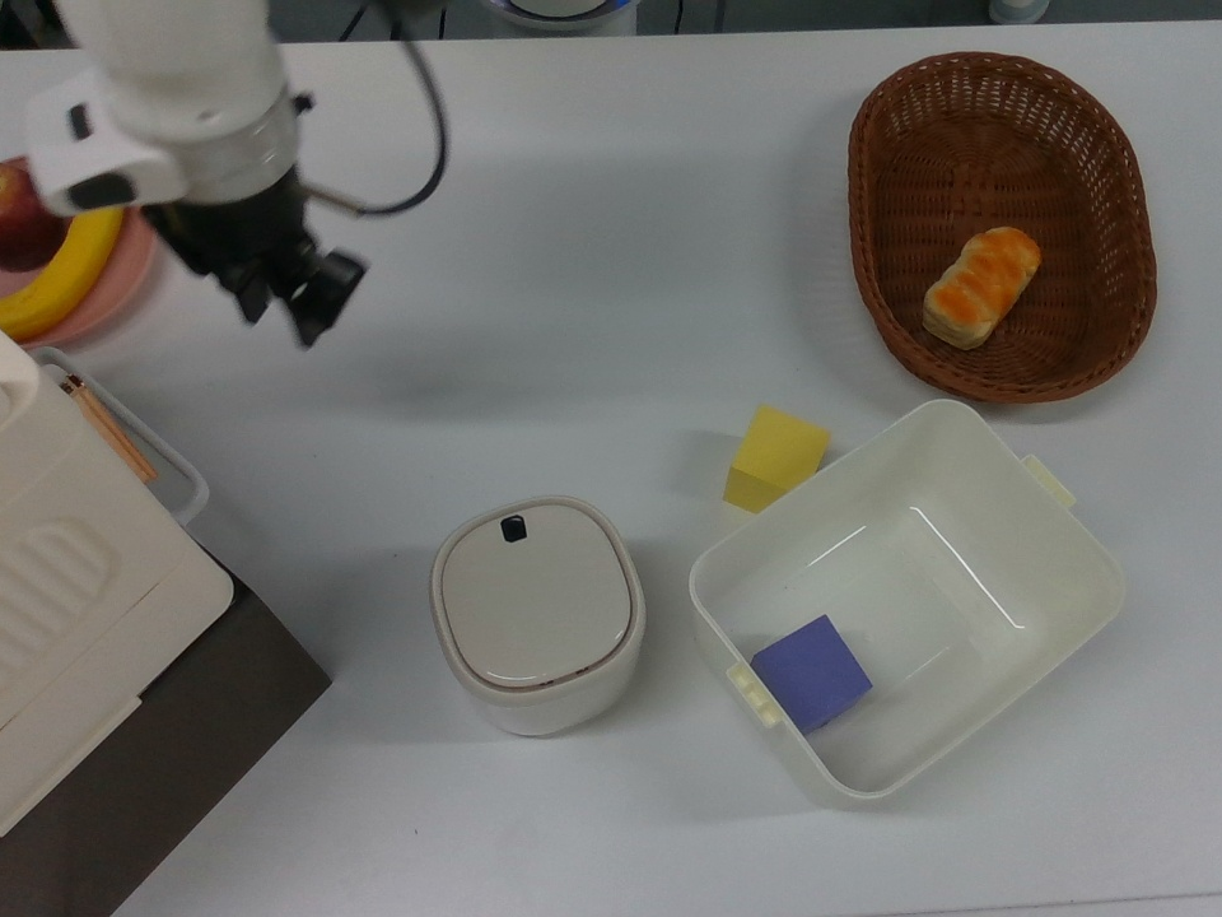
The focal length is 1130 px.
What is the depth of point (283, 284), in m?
0.67
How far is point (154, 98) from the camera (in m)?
0.51
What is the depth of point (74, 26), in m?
0.47
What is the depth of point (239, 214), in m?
0.59
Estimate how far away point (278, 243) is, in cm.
62.6
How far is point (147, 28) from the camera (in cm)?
46.5
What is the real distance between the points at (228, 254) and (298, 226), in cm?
4.1
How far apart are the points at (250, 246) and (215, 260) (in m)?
0.07
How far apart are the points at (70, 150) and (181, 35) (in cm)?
10.9
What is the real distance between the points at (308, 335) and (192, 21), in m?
0.29
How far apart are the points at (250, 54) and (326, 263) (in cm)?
15.9
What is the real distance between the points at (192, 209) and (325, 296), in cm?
9.8
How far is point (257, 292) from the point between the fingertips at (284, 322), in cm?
2.6
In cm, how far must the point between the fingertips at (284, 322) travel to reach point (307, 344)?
2.6
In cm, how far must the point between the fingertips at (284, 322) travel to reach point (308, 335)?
2.8
